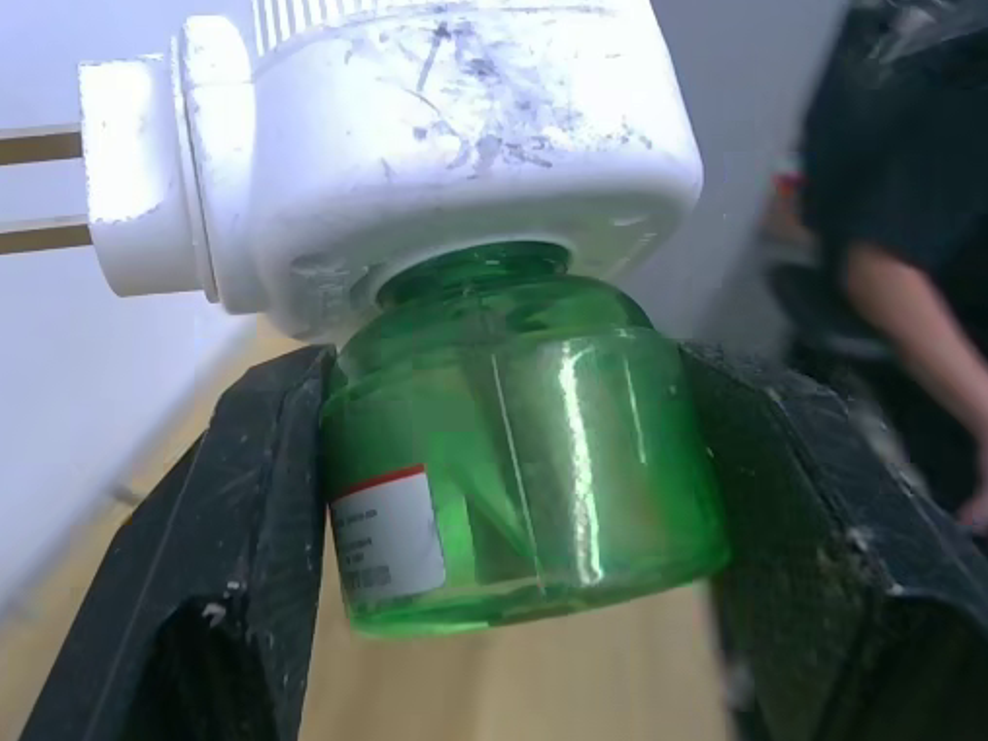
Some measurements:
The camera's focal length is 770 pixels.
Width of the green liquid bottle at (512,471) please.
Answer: About 40 millimetres, judging by the image.
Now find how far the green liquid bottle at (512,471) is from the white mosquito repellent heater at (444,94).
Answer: I'd say 39 millimetres.
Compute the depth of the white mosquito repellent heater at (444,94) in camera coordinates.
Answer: About 78 millimetres from the camera.
